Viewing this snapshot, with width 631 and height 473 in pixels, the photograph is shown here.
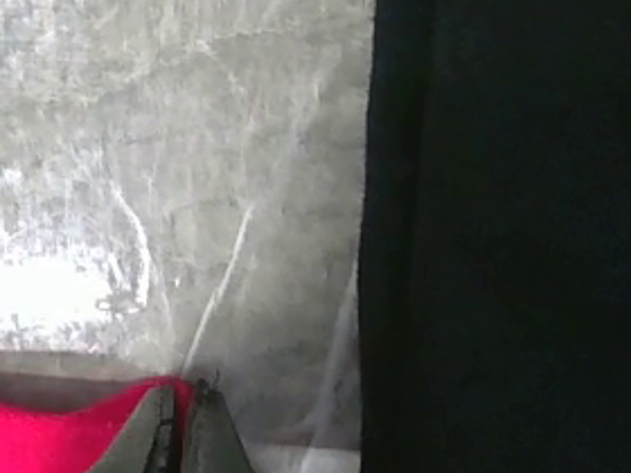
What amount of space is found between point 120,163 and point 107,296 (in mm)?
23

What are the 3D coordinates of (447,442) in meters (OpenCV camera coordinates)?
(0.018, 0.029, 0.123)

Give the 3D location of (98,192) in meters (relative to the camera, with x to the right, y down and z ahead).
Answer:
(-0.034, -0.007, 0.135)

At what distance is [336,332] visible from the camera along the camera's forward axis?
0.143m

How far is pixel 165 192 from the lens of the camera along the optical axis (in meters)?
0.135

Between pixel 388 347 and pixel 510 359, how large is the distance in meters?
0.016

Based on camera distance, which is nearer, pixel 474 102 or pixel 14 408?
pixel 474 102

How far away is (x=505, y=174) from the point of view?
11.1cm

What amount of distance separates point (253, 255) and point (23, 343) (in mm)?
43

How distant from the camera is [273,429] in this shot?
14.9cm

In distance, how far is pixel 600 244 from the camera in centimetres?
11.4

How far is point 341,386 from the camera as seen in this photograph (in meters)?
0.146

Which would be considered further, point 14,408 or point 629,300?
point 14,408

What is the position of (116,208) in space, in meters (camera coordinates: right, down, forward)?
(-0.031, -0.004, 0.136)

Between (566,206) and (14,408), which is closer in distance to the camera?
(566,206)

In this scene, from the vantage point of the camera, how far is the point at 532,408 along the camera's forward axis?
0.120m

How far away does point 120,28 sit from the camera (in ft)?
0.416

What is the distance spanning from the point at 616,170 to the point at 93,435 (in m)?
0.092

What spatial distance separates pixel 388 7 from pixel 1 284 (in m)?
0.075

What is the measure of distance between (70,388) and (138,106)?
0.051 m

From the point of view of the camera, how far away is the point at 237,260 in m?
0.139
